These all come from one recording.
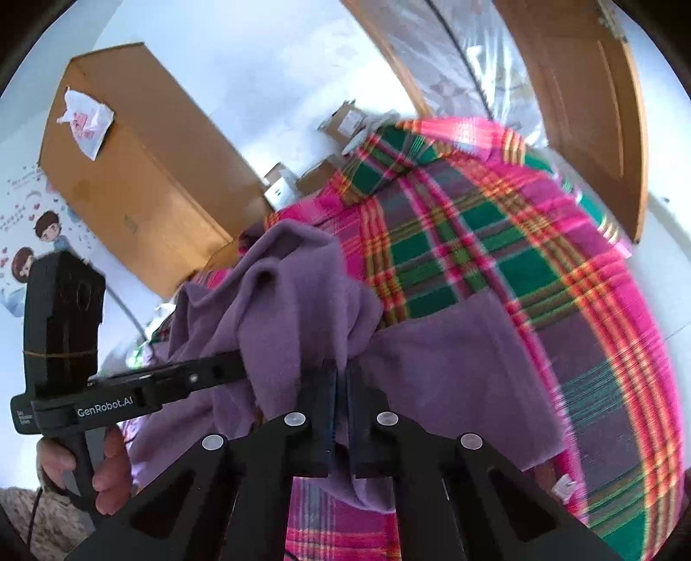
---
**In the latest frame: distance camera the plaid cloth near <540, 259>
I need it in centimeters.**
15.4 centimeters

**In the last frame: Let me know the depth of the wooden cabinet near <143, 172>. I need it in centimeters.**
80.6 centimeters

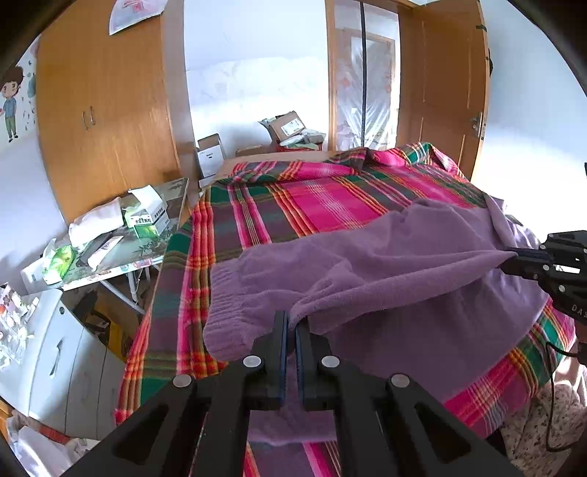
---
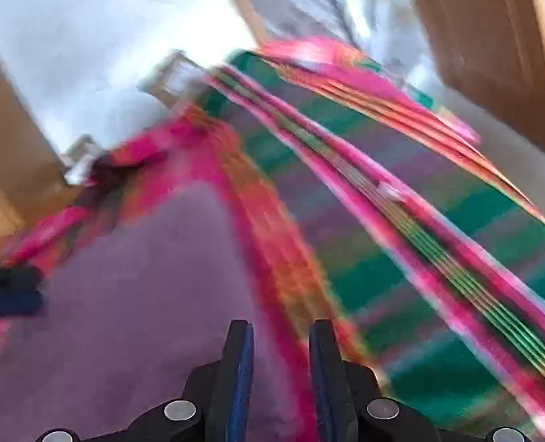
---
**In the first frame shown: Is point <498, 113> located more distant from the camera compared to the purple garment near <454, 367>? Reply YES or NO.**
YES

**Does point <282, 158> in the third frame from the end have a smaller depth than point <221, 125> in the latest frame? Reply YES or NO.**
NO

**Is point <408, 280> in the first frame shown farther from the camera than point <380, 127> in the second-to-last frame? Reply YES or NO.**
NO

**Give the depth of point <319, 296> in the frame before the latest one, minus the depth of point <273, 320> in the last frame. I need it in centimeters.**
-8.4 centimeters

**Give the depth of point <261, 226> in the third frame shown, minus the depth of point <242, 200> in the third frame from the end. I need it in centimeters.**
-94.6 centimeters

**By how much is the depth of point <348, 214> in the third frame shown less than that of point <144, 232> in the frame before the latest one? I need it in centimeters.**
29.3 centimeters

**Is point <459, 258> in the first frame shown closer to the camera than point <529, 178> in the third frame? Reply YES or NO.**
YES

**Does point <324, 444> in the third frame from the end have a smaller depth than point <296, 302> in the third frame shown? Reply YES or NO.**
YES

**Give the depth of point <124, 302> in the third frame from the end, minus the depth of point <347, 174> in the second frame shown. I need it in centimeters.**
72.1 centimeters

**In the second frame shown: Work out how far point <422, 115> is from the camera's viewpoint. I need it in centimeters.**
136.1 centimeters

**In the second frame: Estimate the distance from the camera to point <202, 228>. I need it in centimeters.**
32.4 centimeters

